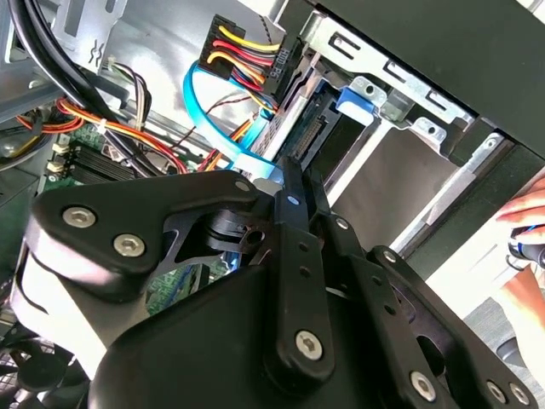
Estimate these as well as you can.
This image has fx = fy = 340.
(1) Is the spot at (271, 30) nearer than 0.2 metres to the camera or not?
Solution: No.
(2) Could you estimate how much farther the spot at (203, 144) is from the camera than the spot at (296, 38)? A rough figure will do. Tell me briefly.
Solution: 0.20 metres more distance.
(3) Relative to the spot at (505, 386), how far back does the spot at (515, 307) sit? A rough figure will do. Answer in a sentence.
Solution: My estimate is 0.36 metres.
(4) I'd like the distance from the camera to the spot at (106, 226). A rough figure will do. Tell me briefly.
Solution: Maybe 0.07 metres.
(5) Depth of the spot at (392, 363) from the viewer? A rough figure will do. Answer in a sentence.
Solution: Its depth is about 0.07 metres.
